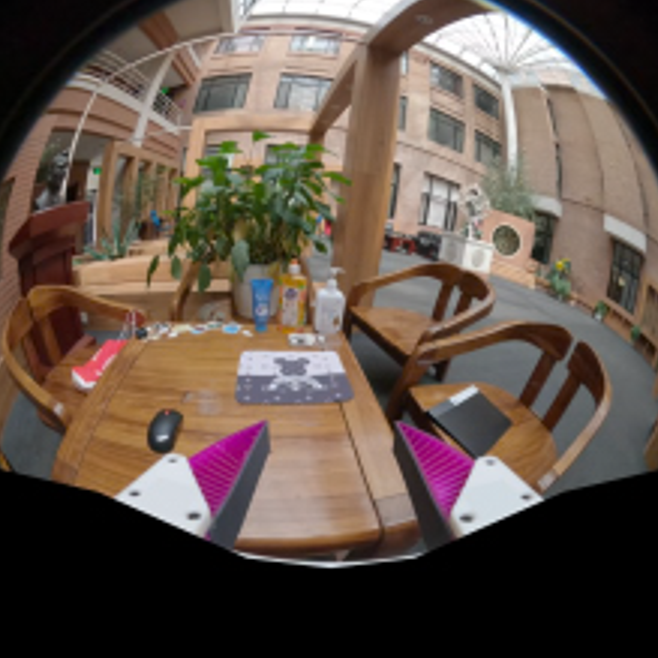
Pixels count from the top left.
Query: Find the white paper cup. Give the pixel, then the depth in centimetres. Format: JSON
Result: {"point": null, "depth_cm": null}
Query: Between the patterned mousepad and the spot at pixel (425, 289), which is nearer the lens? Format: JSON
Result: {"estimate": "patterned mousepad"}
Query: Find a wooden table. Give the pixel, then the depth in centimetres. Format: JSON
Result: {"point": [295, 446], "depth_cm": 42.0}
